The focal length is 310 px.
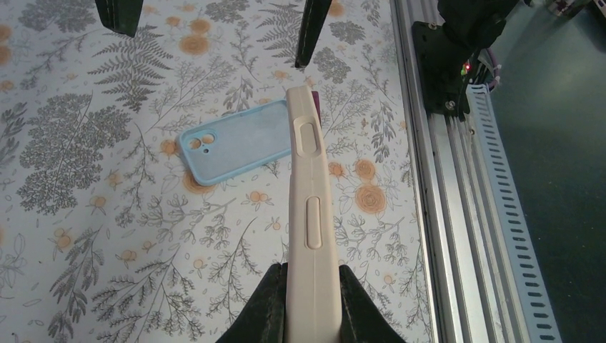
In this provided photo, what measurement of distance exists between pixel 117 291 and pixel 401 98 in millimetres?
435

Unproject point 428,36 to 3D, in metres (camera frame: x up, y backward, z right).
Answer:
(0.232, -0.532, 0.215)

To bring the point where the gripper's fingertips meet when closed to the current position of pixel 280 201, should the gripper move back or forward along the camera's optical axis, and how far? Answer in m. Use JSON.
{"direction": "forward", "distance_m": 0.264}

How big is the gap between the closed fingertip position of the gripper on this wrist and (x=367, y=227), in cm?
28.1

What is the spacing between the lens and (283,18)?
1.659 ft

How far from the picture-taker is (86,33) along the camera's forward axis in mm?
419

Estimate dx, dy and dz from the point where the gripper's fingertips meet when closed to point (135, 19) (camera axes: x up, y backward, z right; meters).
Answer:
(0.099, -0.036, -0.074)

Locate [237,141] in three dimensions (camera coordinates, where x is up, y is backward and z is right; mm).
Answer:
(36, -382, -82)

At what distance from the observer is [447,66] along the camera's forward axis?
18.52 inches

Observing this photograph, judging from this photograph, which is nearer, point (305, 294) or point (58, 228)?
point (305, 294)

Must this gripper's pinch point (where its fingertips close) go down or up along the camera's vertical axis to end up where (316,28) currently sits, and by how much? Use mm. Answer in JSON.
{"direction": "up", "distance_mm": 94}

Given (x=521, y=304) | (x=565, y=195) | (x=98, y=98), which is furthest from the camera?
(x=565, y=195)

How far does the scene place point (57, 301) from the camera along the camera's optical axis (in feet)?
0.906

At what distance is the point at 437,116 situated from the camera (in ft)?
1.526

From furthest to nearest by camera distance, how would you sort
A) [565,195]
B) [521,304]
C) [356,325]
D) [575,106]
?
[575,106], [565,195], [521,304], [356,325]

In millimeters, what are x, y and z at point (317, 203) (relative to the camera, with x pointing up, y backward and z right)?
(-9, -87, 4)

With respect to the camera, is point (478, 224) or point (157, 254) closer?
point (157, 254)

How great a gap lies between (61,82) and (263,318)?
1.484 feet

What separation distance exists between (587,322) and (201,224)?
0.451m

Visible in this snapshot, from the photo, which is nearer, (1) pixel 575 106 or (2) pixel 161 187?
(2) pixel 161 187

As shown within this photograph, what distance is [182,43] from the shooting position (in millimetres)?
442

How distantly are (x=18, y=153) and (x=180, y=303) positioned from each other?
241 mm

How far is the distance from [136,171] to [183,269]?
123 mm

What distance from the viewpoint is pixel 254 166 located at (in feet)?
1.204

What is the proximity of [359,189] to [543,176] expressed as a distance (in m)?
0.284

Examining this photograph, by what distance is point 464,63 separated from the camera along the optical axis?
1.502 feet

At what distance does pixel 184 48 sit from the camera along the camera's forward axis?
43.8 cm
